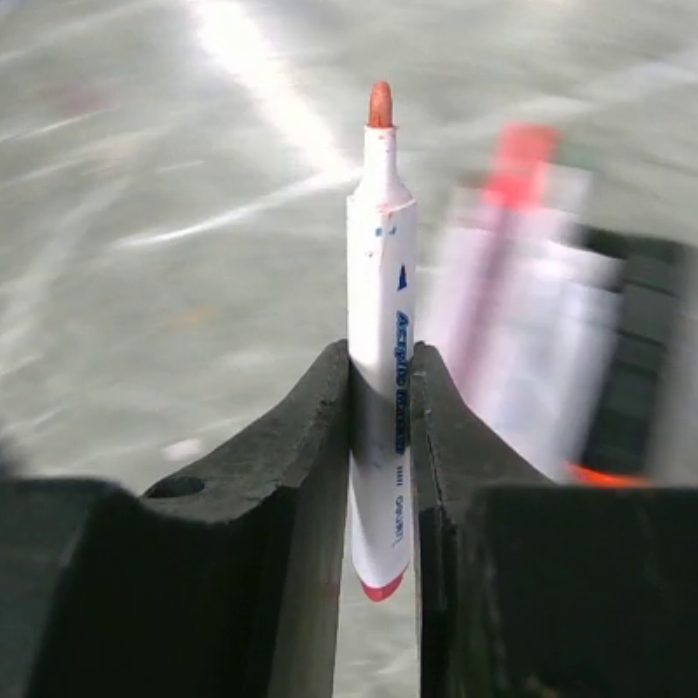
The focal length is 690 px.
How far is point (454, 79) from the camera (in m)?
0.22
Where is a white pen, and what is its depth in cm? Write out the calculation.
Position in the image: (383, 297)
Edge pixels: (348, 341), (412, 341)
Apparent size = 412 - 348 = 64 px
Physical size ≈ 1.2 cm
Distance = focal length × physical size / apparent size = 690 × 1.2 / 64 = 12.9 cm
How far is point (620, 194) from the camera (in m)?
0.21
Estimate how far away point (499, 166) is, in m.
0.22
